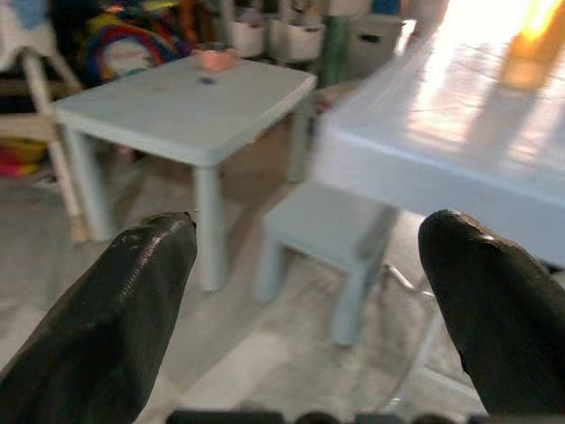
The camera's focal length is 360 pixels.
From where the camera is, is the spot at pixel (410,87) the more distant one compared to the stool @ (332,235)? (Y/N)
N
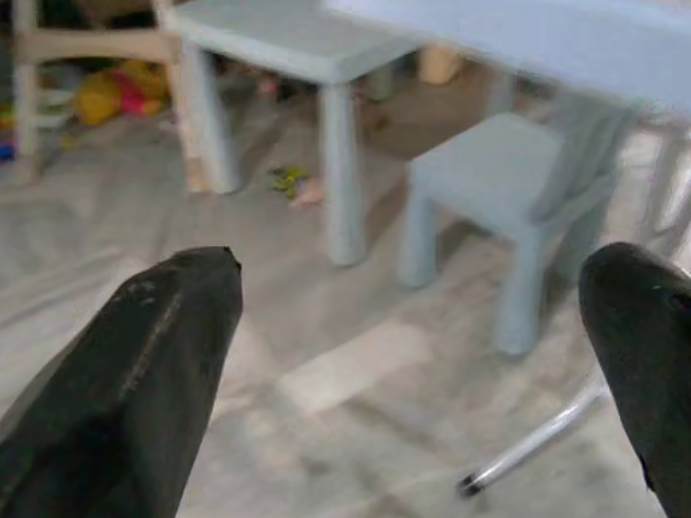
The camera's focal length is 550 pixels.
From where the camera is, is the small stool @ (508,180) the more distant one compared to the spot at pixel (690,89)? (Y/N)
Y
